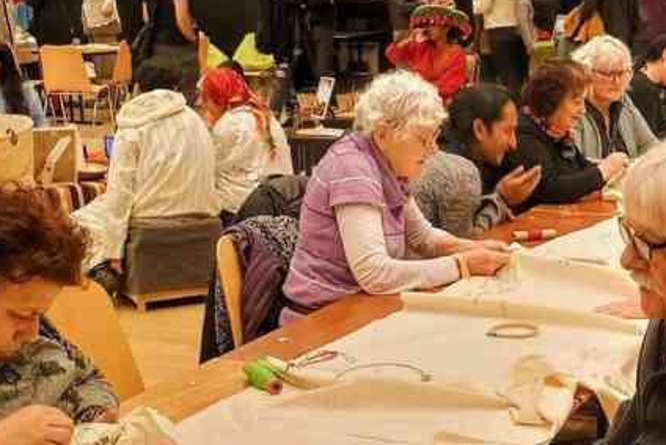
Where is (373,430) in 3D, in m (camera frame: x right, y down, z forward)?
(0.07, 0.38, 2.39)

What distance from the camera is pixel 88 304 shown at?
9.17ft

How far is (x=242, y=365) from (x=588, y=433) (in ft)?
6.36

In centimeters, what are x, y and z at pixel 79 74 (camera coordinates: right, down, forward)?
(-223, -130, 1139)

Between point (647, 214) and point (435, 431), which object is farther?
point (435, 431)

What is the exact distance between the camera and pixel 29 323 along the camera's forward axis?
2009 mm

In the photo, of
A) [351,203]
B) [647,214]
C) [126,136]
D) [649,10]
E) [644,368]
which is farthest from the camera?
[649,10]

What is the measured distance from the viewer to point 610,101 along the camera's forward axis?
557 cm

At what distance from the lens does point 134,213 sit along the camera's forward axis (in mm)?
6253

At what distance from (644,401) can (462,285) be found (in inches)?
63.5

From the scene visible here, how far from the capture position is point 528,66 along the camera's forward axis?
41.4 feet

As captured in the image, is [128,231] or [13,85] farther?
[13,85]

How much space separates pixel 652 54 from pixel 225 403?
17.1 feet

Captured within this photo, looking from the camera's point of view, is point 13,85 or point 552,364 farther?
point 13,85

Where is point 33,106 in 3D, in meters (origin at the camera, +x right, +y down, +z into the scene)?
(-1.84, -0.72, 7.98)

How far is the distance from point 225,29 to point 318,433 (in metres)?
11.6

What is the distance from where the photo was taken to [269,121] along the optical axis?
681cm

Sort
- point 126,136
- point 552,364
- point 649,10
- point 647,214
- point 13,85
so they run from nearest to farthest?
point 647,214, point 552,364, point 126,136, point 13,85, point 649,10

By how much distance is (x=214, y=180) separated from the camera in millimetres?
6477

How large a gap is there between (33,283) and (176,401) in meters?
0.70

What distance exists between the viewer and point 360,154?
3.55 metres

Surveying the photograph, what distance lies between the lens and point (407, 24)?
12218 mm

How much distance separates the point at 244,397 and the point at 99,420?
0.40m
